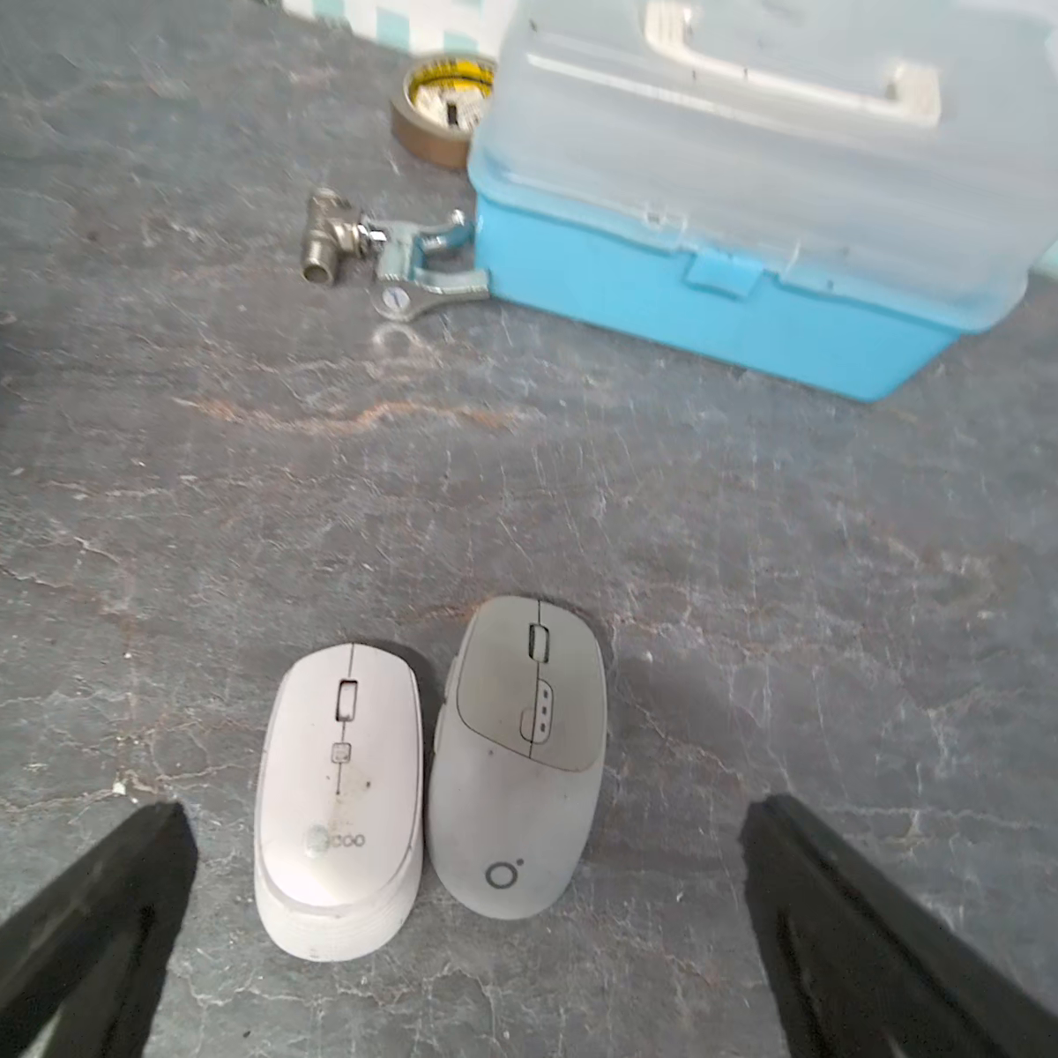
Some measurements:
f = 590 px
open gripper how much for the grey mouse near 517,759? Looks like 6.2 centimeters.
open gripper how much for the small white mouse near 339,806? Looks like 5.8 centimeters.
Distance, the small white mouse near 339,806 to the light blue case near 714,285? Best guess: 28.5 centimeters.
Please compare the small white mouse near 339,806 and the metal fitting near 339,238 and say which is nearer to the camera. The small white mouse is the nearer one.
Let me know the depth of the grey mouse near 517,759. I'd say 20.7 centimeters.
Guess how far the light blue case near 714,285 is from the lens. 30.5 centimeters or so.
